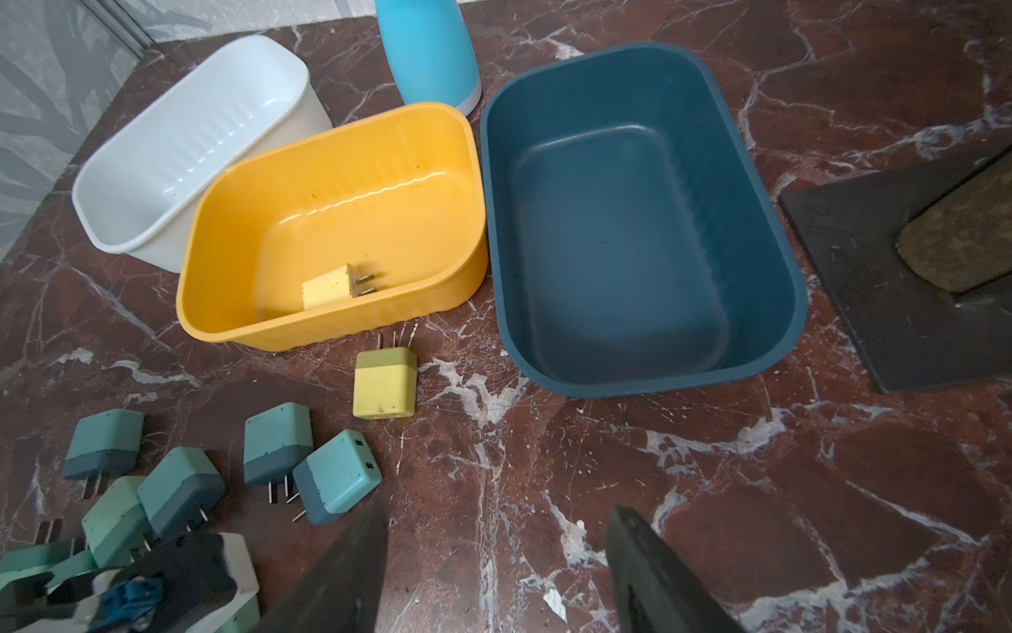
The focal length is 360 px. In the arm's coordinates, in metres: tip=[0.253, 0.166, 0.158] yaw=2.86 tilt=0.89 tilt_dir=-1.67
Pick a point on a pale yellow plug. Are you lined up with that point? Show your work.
Pale yellow plug: at (335, 286)
Going straight down, the gripper lands at: (547, 498)
Gap right in the picture ≈ -0.161 m
Gap up in the picture ≈ 0.144 m
Picture right, in the arm's axes = (cos(yaw), sin(yaw)) = (cos(2.86), sin(2.86)) = (-0.961, 0.278)
Picture up, in the arm's axes = (-sin(yaw), cos(yaw)) = (-0.278, -0.961)
Move = gap right · picture right + gap up · picture up = -0.161 · (-0.961, 0.278) + 0.144 · (-0.278, -0.961) = (0.115, -0.183) m
New position = tip + move = (0.253, 0.166) + (0.115, -0.183) = (0.368, -0.017) m
Length of the move = √(0.115² + (-0.183)²) = 0.216 m
Lined up (within 0.02 m)? 0.216 ≥ 0.02, so no
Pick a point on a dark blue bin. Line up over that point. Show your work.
Dark blue bin: at (651, 293)
Going straight down, the gripper lands at: (547, 498)
Gap right in the picture ≈ 0.083 m
Gap up in the picture ≈ 0.129 m
Picture right, in the arm's axes = (cos(yaw), sin(yaw)) = (cos(2.86), sin(2.86)) = (-0.961, 0.278)
Picture up, in the arm's axes = (-sin(yaw), cos(yaw)) = (-0.278, -0.961)
Move = gap right · picture right + gap up · picture up = 0.083 · (-0.961, 0.278) + 0.129 · (-0.278, -0.961) = (-0.116, -0.101) m
New position = tip + move = (0.253, 0.166) + (-0.116, -0.101) = (0.137, 0.065) m
Length of the move = √((-0.116)² + (-0.101)²) = 0.154 m
Lined up to begin with (within 0.02 m)? 0.154 ≥ 0.02, so no
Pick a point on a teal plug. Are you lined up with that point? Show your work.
Teal plug: at (339, 476)
Going straight down, the gripper lands at: (547, 498)
Gap right in the picture ≈ -0.136 m
Gap up in the picture ≈ 0.011 m
Picture right, in the arm's axes = (cos(yaw), sin(yaw)) = (cos(2.86), sin(2.86)) = (-0.961, 0.278)
Picture up, in the arm's axes = (-sin(yaw), cos(yaw)) = (-0.278, -0.961)
Move = gap right · picture right + gap up · picture up = -0.136 · (-0.961, 0.278) + 0.011 · (-0.278, -0.961) = (0.128, -0.048) m
New position = tip + move = (0.253, 0.166) + (0.128, -0.048) = (0.381, 0.118) m
Length of the move = √(0.128² + (-0.048)²) = 0.137 m
Lined up (within 0.02 m)? 0.137 ≥ 0.02, so no
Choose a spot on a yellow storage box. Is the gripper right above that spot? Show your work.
Yellow storage box: at (370, 199)
Going straight down, the gripper lands at: (547, 498)
Gap right in the picture ≈ -0.161 m
Gap up in the picture ≈ 0.247 m
Picture right, in the arm's axes = (cos(yaw), sin(yaw)) = (cos(2.86), sin(2.86)) = (-0.961, 0.278)
Picture up, in the arm's axes = (-sin(yaw), cos(yaw)) = (-0.278, -0.961)
Move = gap right · picture right + gap up · picture up = -0.161 · (-0.961, 0.278) + 0.247 · (-0.278, -0.961) = (0.086, -0.282) m
New position = tip + move = (0.253, 0.166) + (0.086, -0.282) = (0.339, -0.116) m
Length of the move = √(0.086² + (-0.282)²) = 0.295 m
Lined up (within 0.02 m)? 0.295 ≥ 0.02, so no
